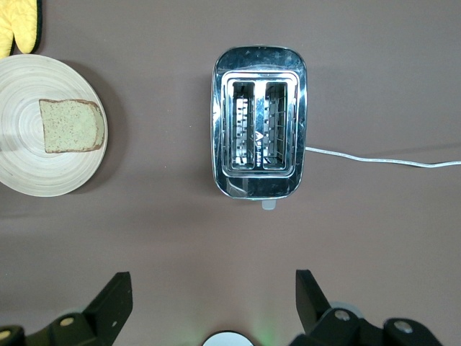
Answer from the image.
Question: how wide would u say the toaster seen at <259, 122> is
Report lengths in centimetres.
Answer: 15.4 cm.

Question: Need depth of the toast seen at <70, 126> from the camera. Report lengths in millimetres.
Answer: 592 mm.

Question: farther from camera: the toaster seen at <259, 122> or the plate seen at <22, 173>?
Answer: The plate.

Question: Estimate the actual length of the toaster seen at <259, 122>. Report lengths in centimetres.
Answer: 24.5 cm.

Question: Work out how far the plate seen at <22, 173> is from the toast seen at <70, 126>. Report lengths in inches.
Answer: 6.7 in.

